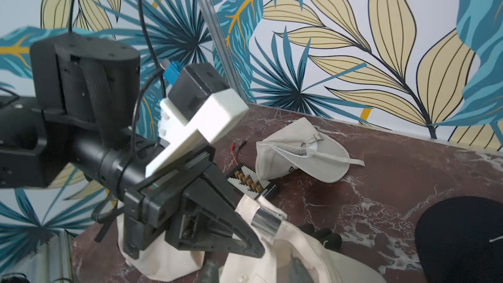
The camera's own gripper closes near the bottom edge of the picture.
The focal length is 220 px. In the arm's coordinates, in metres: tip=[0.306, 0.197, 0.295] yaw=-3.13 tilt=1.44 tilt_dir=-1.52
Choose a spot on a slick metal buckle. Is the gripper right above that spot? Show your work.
Slick metal buckle: pixel (265, 221)
Where the gripper would land: below the picture
Gap right in the picture ≈ -0.004 m
Gap up in the picture ≈ 0.062 m
Picture right, in the arm's axes = (cos(yaw), sin(yaw)) = (cos(-3.13), sin(-3.13)) = (-1.000, -0.012)
Picture up, in the arm's axes = (-sin(yaw), cos(yaw)) = (0.012, -1.000)
Move = gap right × picture right + gap up × picture up = -0.004 × (-1.000, -0.012) + 0.062 × (0.012, -1.000) = (0.005, -0.062) m
Goal = tip + move = (0.306, 0.197) + (0.005, -0.062) = (0.311, 0.135) m
Distance to move = √(0.005² + (-0.062)²) = 0.062 m
Lined up (within 0.02 m)? 0.062 ≥ 0.02, so no
